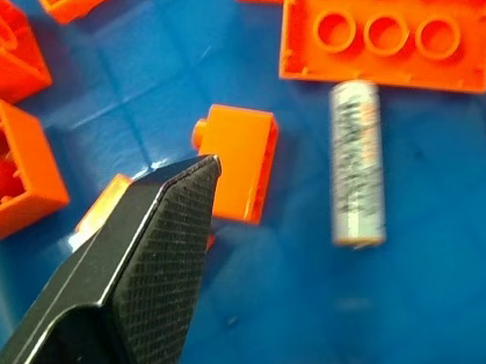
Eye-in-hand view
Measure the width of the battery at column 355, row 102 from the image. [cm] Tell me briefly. It measures about 1.3 centimeters.
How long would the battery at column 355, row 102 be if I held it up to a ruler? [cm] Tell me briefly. 4.6 centimeters, roughly.
